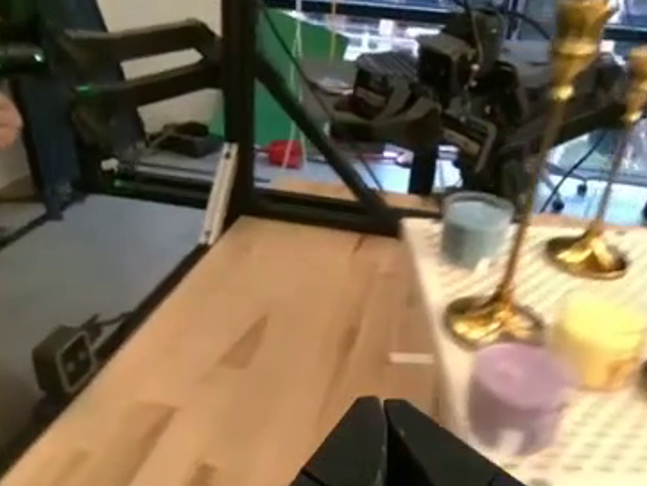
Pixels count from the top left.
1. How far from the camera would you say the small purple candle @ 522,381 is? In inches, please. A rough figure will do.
11 inches
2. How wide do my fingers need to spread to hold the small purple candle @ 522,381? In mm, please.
44 millimeters
